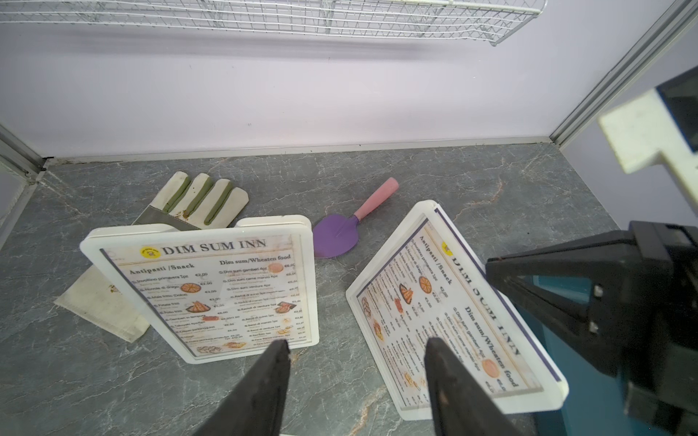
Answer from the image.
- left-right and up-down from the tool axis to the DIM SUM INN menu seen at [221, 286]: 12.3 cm to the left, then 7.3 cm down
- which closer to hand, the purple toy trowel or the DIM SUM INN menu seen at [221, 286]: the DIM SUM INN menu
